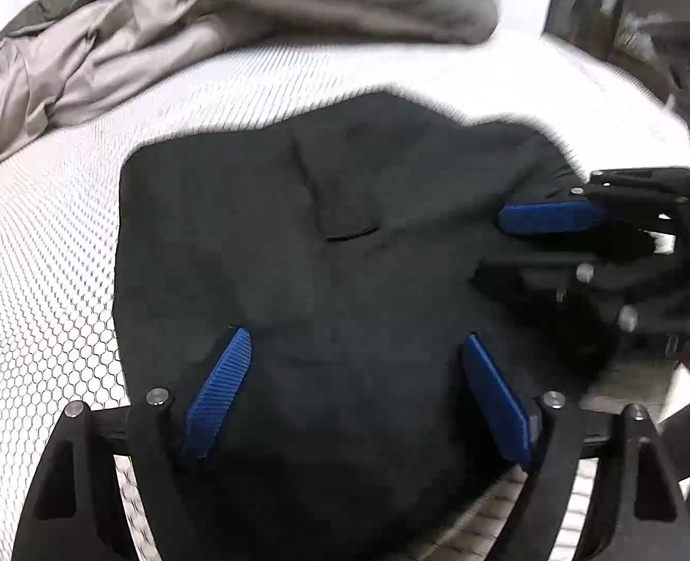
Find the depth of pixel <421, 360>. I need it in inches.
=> 5.1in or so.
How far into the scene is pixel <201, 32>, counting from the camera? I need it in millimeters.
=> It's about 375mm away.
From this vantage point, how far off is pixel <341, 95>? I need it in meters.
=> It's about 0.321m away.
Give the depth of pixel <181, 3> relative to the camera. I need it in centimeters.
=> Somewhere near 32.1cm.
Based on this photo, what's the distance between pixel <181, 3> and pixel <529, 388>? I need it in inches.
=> approx 24.6in
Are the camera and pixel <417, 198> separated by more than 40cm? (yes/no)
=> no
